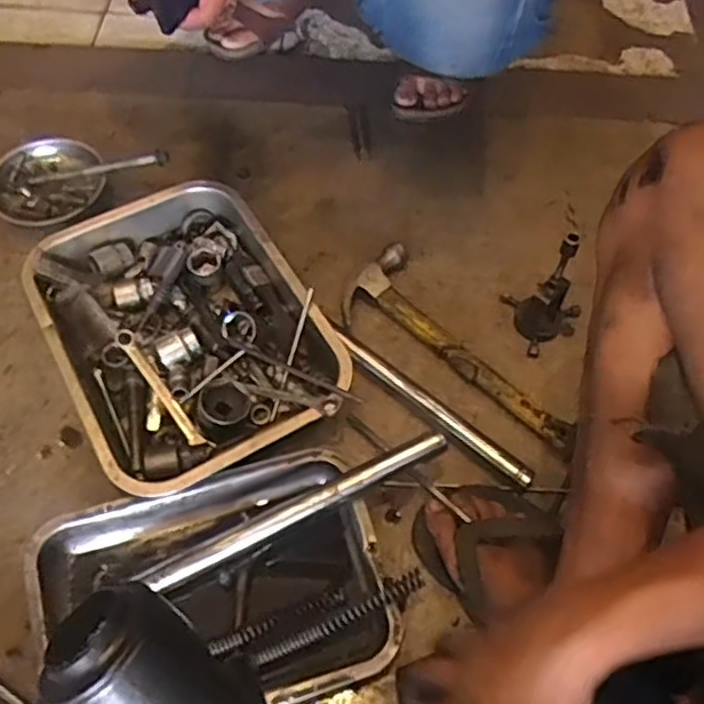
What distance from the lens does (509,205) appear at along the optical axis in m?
0.940

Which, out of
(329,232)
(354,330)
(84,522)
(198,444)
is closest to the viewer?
(84,522)

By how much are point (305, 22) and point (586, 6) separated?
1.668 ft

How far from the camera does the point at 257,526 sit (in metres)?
0.660

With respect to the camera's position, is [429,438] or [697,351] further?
[429,438]

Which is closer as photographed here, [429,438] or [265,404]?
[429,438]

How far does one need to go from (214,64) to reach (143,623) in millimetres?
1076

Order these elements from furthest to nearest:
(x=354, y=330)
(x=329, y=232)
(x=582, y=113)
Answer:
1. (x=582, y=113)
2. (x=329, y=232)
3. (x=354, y=330)

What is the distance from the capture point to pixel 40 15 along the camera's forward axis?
1.259 m

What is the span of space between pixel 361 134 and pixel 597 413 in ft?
2.199

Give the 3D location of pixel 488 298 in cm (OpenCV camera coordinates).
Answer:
(17.1, -6.6, 87.0)

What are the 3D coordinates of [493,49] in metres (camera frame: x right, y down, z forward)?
(0.148, -0.318, 0.732)

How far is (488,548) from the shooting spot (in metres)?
0.645

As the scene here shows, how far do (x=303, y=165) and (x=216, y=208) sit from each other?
0.175 metres

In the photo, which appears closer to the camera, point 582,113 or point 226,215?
point 226,215

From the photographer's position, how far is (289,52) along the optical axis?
1177 millimetres

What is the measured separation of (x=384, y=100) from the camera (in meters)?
1.065

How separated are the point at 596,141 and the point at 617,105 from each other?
4.34 inches

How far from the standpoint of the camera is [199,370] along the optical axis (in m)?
0.797

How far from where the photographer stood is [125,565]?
68.4cm

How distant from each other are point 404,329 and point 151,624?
2.069 ft

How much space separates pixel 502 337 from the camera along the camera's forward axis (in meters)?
0.832

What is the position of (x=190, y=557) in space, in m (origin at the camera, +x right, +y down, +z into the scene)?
(-0.152, 0.193, 0.655)
